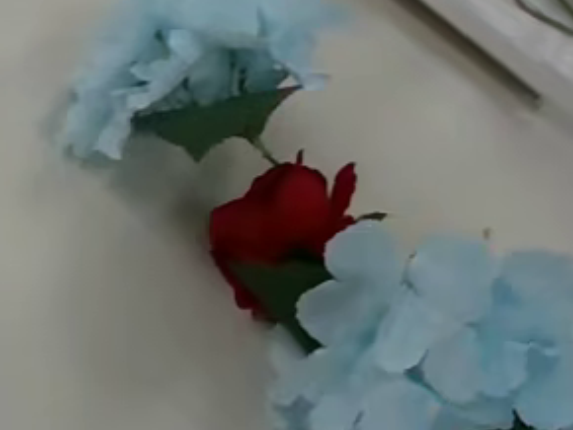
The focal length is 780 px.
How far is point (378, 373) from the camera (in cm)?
30.8
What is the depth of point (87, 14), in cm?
49.3
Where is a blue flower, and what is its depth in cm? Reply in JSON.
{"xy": [157, 50], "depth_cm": 39.0}
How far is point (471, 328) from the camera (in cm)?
29.3
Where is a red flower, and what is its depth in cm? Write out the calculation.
Pixel: (289, 212)
Endpoints: (251, 187), (318, 259)
Size in pixels = √((318 - 251)² + (259 - 187)²) = 98 px
Physical size ≈ 4.9 cm
Depth = focal length · physical size / size in pixels = 780 · 4.9 / 98 = 39.0 cm
